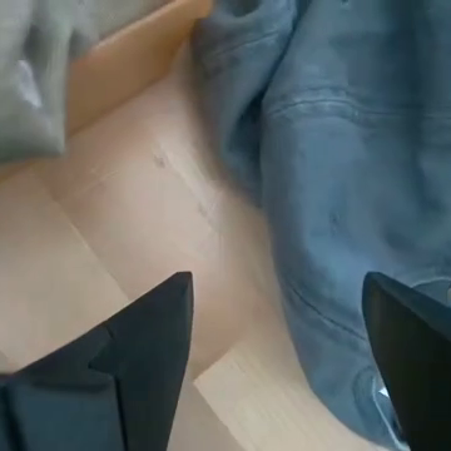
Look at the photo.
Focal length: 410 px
Does pointing the jaws straight at the cloth at 407,114 require an upward or a downward shift in the gripper camera image?
A: down B: up
Answer: B
how far forward along the gripper's pointing direction is the cloth at 407,114 relative to the finger tips
A: 3 centimetres B: 6 centimetres
Answer: B
Lateral offset, tool tip to the cloth at 407,114?
A: left by 5 centimetres B: right by 5 centimetres
Answer: B
